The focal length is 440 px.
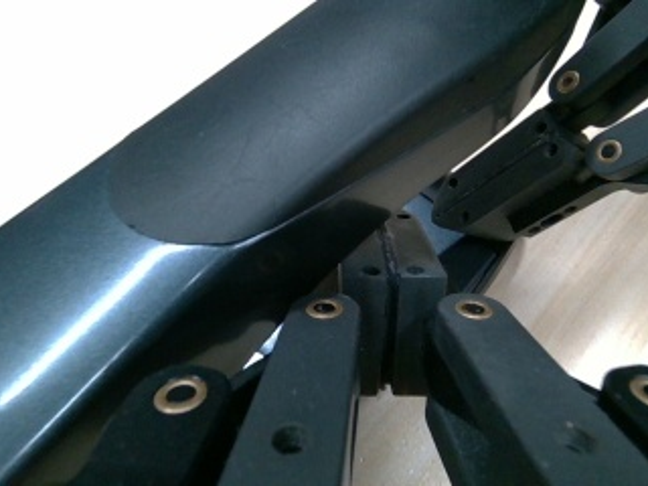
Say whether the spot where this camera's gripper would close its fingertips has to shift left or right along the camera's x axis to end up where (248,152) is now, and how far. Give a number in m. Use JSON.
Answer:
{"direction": "left", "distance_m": 0.025}

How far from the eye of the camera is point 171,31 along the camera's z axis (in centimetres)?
24.2

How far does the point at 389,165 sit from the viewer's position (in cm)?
6.4

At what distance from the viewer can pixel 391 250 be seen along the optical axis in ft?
0.287

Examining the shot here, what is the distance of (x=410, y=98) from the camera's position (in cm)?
6.0

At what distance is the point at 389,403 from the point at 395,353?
0.165ft

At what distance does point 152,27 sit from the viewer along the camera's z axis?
0.246 meters

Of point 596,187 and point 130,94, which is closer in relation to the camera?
point 596,187

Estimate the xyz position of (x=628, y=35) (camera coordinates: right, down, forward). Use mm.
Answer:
(65, -45, 90)

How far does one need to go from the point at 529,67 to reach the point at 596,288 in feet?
0.315

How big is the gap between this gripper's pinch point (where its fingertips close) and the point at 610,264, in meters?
0.087

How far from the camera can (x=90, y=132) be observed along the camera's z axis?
200mm

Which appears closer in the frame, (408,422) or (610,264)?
(408,422)

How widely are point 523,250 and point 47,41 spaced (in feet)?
0.872

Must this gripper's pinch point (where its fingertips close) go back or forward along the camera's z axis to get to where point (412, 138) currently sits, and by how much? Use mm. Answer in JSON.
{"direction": "back", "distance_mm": 48}

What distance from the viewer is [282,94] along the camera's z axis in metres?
0.061

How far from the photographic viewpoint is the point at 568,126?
0.105 meters

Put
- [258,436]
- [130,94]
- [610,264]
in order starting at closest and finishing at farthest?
[258,436] → [610,264] → [130,94]

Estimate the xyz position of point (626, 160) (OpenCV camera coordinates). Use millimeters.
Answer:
(62, -17, 86)

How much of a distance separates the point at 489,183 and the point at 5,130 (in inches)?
8.39

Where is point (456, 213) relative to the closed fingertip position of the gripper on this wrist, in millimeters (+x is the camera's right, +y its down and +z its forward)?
(21, -10, 6)

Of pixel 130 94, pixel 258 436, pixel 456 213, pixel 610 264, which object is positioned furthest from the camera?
pixel 130 94

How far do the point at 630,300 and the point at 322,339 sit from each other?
0.399 ft

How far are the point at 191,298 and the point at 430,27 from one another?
0.050 meters

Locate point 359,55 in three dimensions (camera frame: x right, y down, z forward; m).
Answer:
(0.005, -0.027, 0.062)

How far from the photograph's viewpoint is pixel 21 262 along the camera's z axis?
0.055m

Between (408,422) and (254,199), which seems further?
(408,422)
